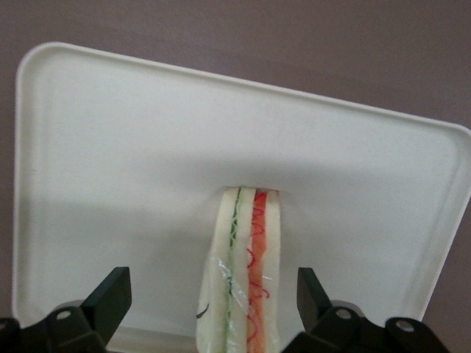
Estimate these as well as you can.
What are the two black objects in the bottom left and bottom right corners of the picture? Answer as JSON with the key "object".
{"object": "gripper fingers"}
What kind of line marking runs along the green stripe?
A wavy, squiggly dark green line
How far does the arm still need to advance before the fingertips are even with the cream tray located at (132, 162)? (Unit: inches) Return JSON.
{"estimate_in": 3.3}
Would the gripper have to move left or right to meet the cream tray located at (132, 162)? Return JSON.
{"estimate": "left"}
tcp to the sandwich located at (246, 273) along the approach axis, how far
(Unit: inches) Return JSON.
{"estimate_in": 1.0}
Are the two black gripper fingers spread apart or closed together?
The gripper fingers are spread apart.
